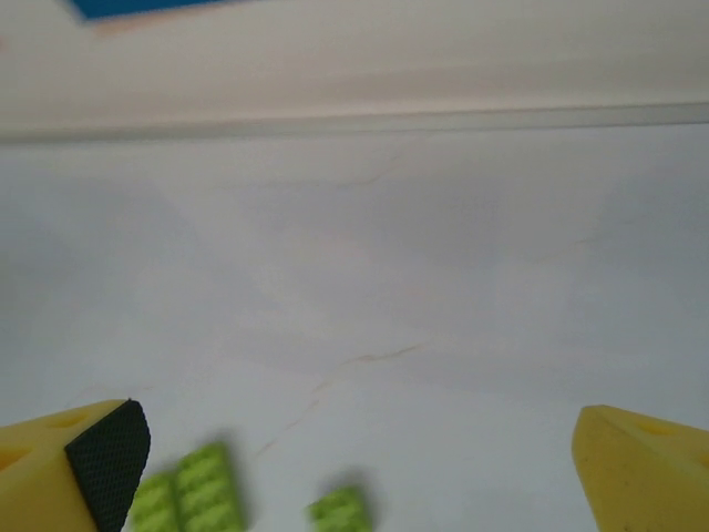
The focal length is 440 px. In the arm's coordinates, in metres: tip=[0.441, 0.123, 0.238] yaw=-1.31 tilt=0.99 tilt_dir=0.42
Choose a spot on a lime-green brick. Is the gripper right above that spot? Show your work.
Lime-green brick: pixel (153, 510)
Going straight down, the gripper lands at: (437, 478)
Gap right in the picture ≈ -0.197 m
Gap up in the picture ≈ -0.021 m
Picture right, in the arm's axes = (cos(yaw), sin(yaw)) = (cos(-1.31), sin(-1.31)) = (0.258, -0.966)
Picture up, in the arm's axes = (-sin(yaw), cos(yaw)) = (0.966, 0.258)
Move = gap right * picture right + gap up * picture up = -0.197 * (0.258, -0.966) + (-0.021) * (0.966, 0.258) = (-0.071, 0.185) m
Target = tip + move = (0.441, 0.123) + (-0.071, 0.185) = (0.370, 0.308) m
Length of the move = sqrt((-0.071)^2 + 0.185^2) = 0.198 m
Lined up (within 0.02 m)? 0.198 >= 0.02, so no
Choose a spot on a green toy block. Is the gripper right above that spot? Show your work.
Green toy block: pixel (340, 510)
Going straight down, the gripper lands at: (437, 478)
Gap right in the picture ≈ -0.060 m
Gap up in the picture ≈ -0.019 m
Picture right, in the arm's axes = (cos(yaw), sin(yaw)) = (cos(-1.31), sin(-1.31)) = (0.258, -0.966)
Picture up, in the arm's axes = (-sin(yaw), cos(yaw)) = (0.966, 0.258)
Move = gap right * picture right + gap up * picture up = -0.060 * (0.258, -0.966) + (-0.019) * (0.966, 0.258) = (-0.034, 0.053) m
Target = tip + move = (0.441, 0.123) + (-0.034, 0.053) = (0.407, 0.176) m
Length of the move = sqrt((-0.034)^2 + 0.053^2) = 0.063 m
Lined up (within 0.02 m)? 0.063 >= 0.02, so no
